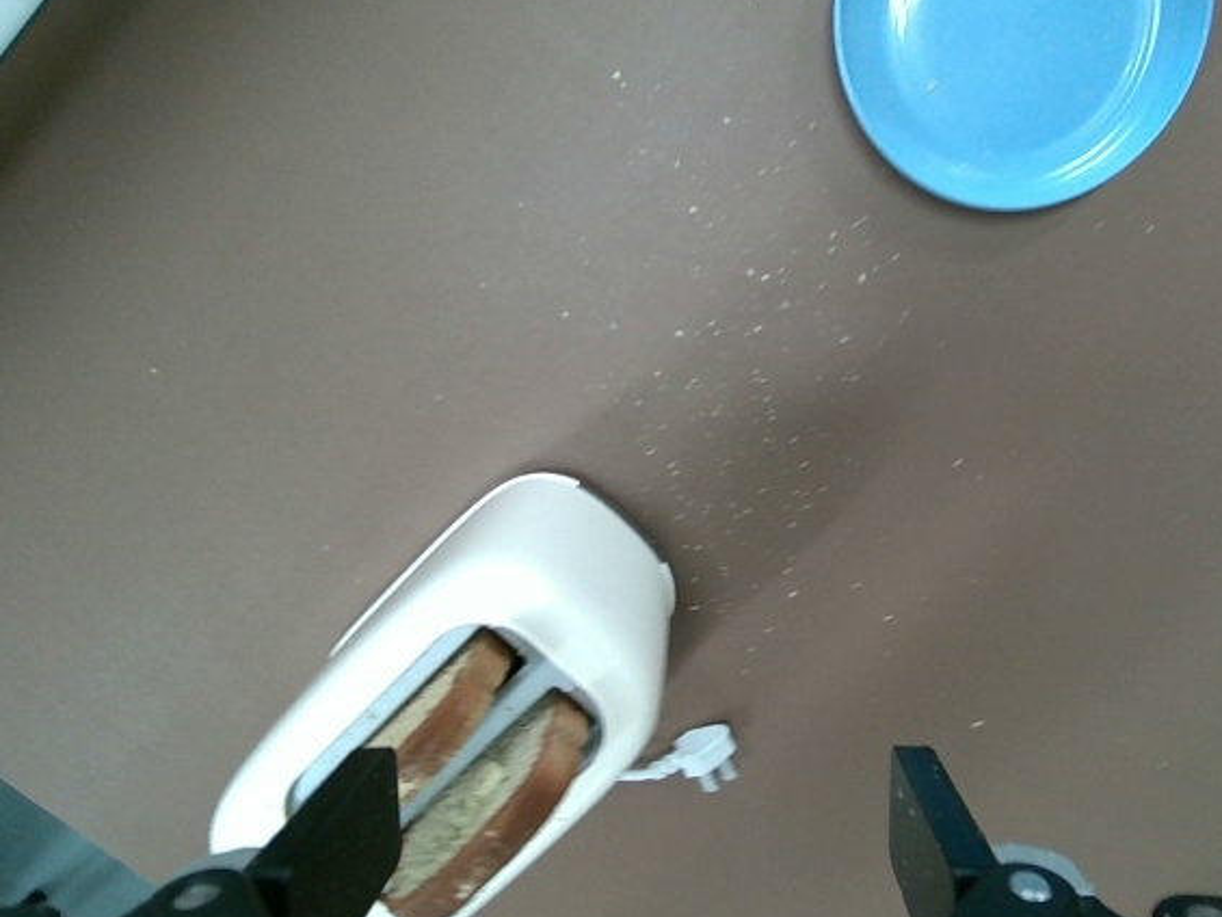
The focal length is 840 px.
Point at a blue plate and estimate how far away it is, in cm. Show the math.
Position in the image: (1017, 57)
Opposite edges: (840, 65), (1197, 65)
Span in pixels = 1197 − 840 = 357 px
Real span ≈ 19.0 cm
Depth = focal length × real span ÷ span in pixels = 840 × 19.0 ÷ 357 = 44.7 cm
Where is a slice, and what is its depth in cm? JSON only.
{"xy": [479, 825], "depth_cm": 32.5}
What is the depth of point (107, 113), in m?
0.458
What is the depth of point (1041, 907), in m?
0.099
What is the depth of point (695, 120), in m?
0.467
